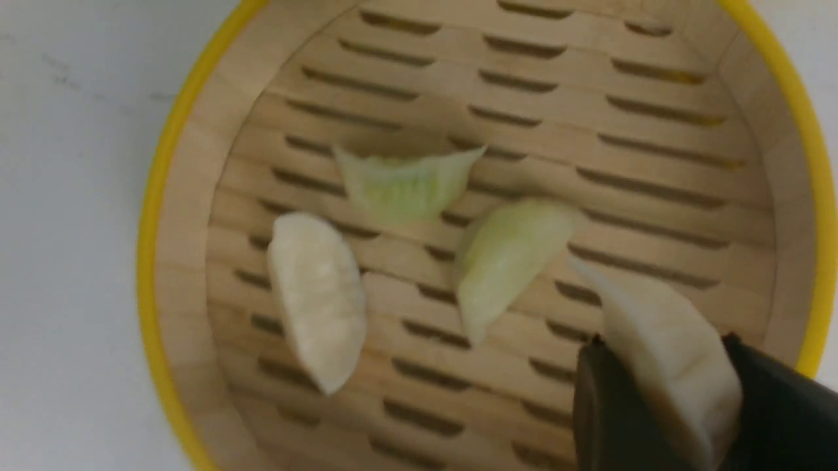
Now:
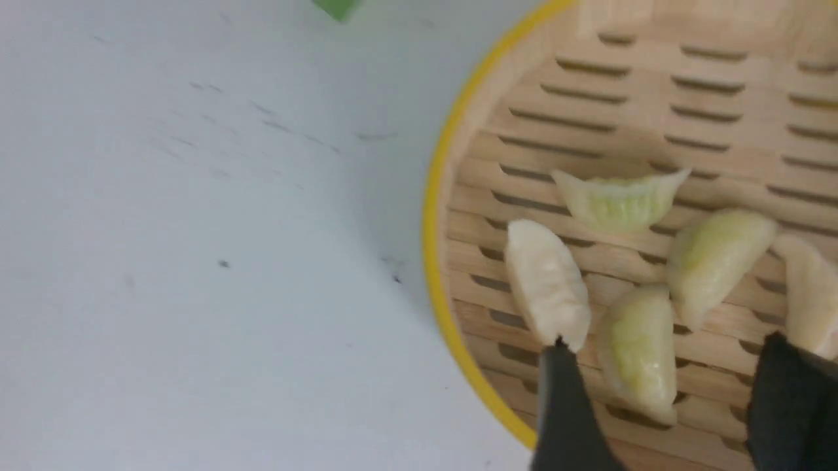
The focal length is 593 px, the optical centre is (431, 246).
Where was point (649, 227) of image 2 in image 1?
[439, 216]
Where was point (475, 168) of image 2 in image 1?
[254, 137]
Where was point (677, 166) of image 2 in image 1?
[479, 143]
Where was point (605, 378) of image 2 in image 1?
[376, 398]
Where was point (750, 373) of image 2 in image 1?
[540, 401]
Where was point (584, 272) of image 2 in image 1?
[362, 271]
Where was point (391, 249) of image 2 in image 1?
hidden
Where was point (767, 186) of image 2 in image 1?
[578, 169]
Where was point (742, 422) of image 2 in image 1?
[523, 461]
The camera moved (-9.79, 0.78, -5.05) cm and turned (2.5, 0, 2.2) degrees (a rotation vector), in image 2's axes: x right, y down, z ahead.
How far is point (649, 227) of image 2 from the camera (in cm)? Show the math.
Same point in image 1: (439, 216)
Lens distortion: small
Without the rotation = (439, 216) rotated by (-2.5, 0, -2.2) degrees = (438, 242)
Shift in x = 438 - 649 = -211 px
Pixels from centre = 438 - 431 = 7 px
Depth = (focal length * move right - pixels from centre * move ahead) / shift = (593 * (-9.79) - 7 * (-5.05)) / (-211) = (-5805.47 - (-35.35)) / (-211) = -5770.12 / (-211) = 27.3 cm
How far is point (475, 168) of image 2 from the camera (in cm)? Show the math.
Same point in image 1: (254, 137)
Lens distortion: small
Without the rotation = (254, 137) rotated by (-2.5, 0, -2.2) degrees = (252, 170)
Shift in x = 252 - 475 = -223 px
Pixels from centre = 252 - 431 = -179 px
Depth = (focal length * move right - pixels from centre * move ahead) / shift = (593 * (-9.79) - (-179) * (-5.05)) / (-223) = (-5805.47 - 903.95) / (-223) = -6709.42 / (-223) = 30.1 cm
